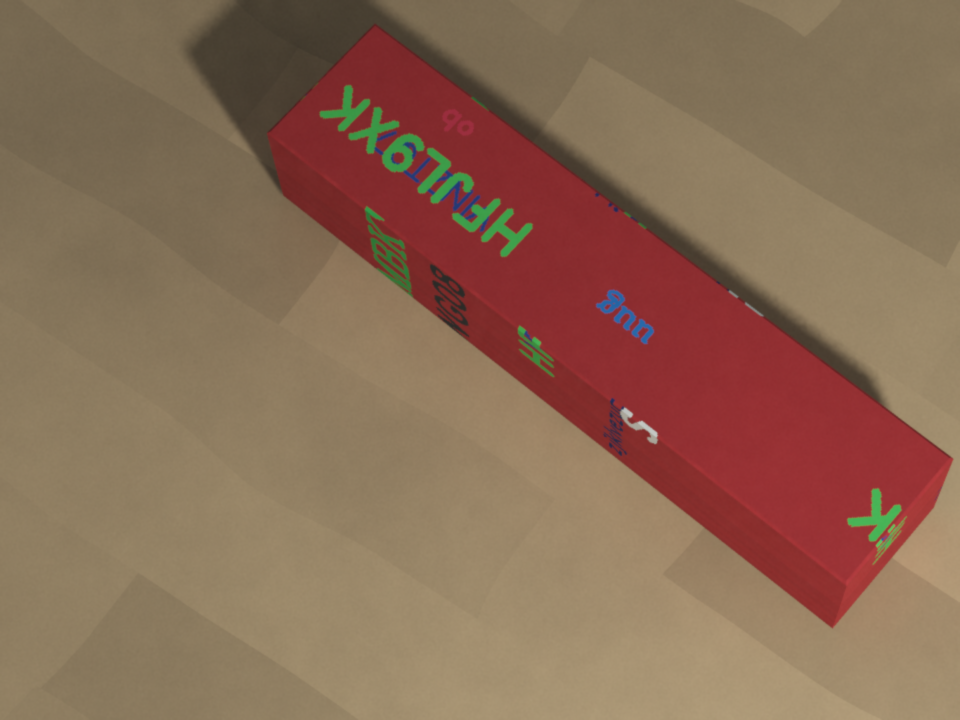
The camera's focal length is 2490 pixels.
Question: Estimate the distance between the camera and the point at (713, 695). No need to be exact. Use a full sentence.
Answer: The distance from the camera to the point at (713, 695) is 61 cm.

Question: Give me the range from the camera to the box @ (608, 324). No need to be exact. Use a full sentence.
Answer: Seen from the camera, the box @ (608, 324) lies at a depth of 61 cm.

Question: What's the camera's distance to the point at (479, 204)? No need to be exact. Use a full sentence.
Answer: The picture puts the point at (479, 204) at a depth of 62 cm.

